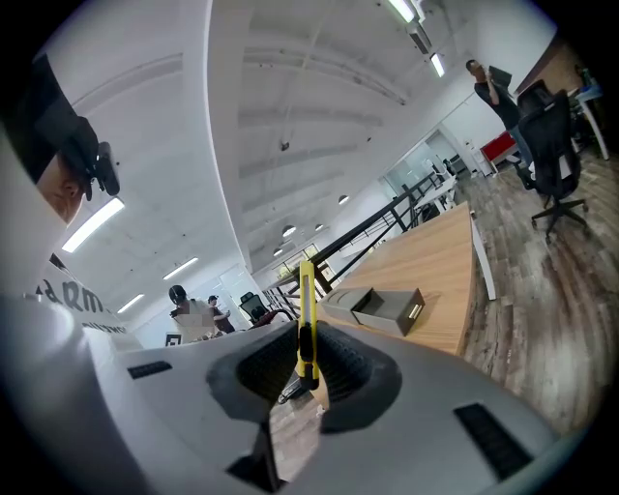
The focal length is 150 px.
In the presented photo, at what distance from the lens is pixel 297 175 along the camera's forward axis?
15.085 ft

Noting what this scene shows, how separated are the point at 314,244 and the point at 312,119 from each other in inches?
250.54

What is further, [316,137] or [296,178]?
[296,178]

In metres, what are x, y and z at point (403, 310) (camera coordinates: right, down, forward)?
(0.211, 0.137, 0.281)

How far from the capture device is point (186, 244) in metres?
3.929

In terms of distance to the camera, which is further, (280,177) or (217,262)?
(217,262)

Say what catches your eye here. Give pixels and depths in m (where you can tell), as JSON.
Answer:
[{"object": "grey box", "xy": [376, 308], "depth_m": 0.376}, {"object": "yellow utility knife", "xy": [307, 320]}]

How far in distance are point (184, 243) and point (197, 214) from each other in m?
1.353

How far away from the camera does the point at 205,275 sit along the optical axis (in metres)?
4.849

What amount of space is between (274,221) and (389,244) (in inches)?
214.51

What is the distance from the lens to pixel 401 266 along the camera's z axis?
61.0 cm

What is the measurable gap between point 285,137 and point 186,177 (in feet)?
6.834

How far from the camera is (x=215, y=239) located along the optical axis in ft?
15.764

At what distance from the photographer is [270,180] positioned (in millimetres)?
4012

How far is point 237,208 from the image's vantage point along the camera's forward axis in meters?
1.879

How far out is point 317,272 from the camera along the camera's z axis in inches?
44.74

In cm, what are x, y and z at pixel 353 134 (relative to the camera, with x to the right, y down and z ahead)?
(143.3, -375.8, 396.5)

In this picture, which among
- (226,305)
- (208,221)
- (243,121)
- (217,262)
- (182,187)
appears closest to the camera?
(243,121)
